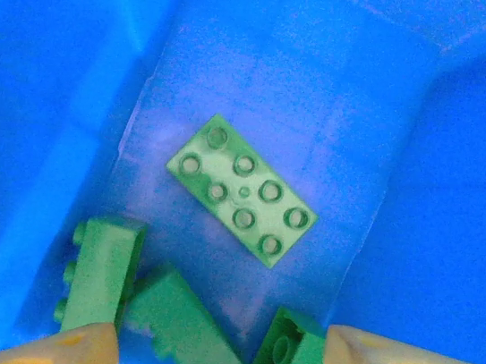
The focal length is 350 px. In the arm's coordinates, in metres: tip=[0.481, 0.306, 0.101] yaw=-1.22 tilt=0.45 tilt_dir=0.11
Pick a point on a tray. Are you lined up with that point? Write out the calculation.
Tray: pixel (397, 116)
Spot straight below the gripper: (204, 279)
Error right in the image ≈ 0.095 m
Error up in the image ≈ 0.079 m
Image right, in the arm's axes = (cos(yaw), sin(yaw)) = (cos(-1.22), sin(-1.22)) = (0.344, -0.939)
Image up, in the arm's axes = (-sin(yaw), cos(yaw)) = (0.939, 0.344)
Move = error right * image right + error up * image up = 0.095 * (0.344, -0.939) + 0.079 * (0.939, 0.344) = (0.107, -0.062) m
New position = tip + move = (0.481, 0.306) + (0.107, -0.062) = (0.588, 0.244) m
Length of the move = sqrt(0.107^2 + (-0.062)^2) = 0.124 m
Lined up (within 0.02 m)? 0.124 >= 0.02, so no
